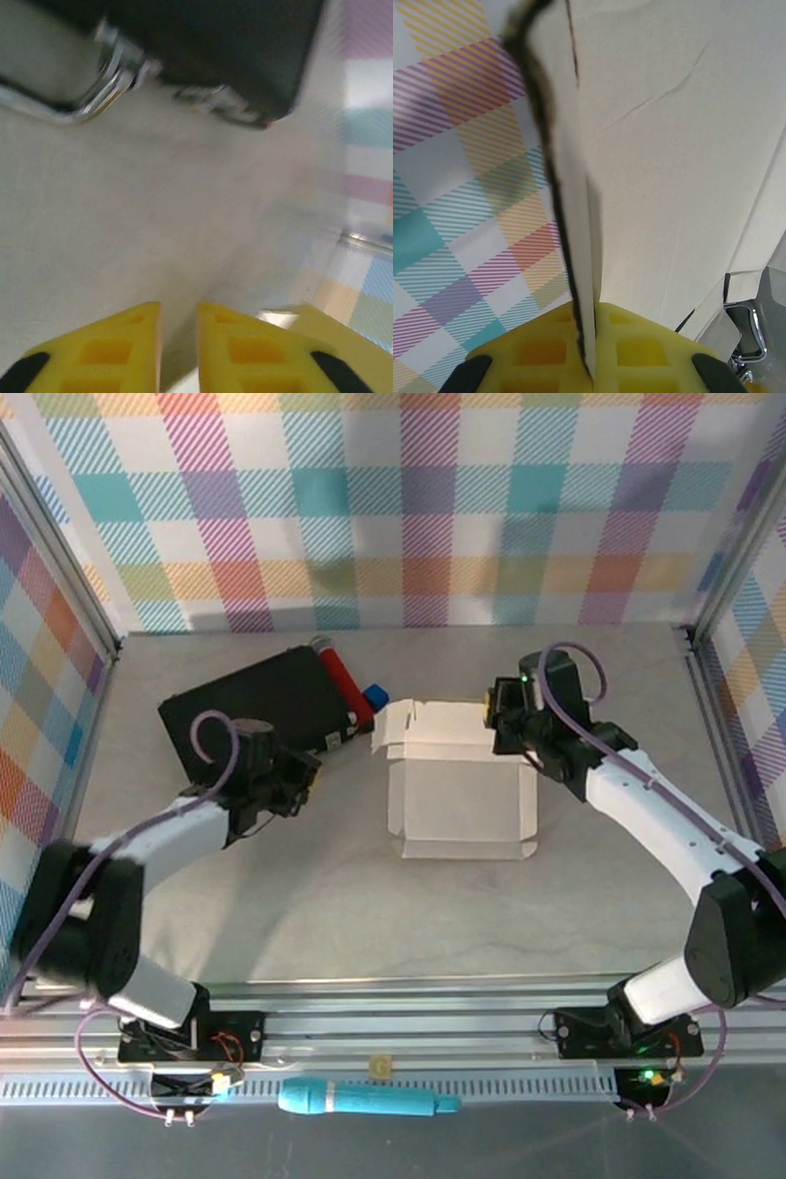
### What's the fingertip-to-target distance if the target is the black case at (231,42)? Use a full sentence.
The gap from the gripper tips to the black case at (231,42) is around 10.3 centimetres.

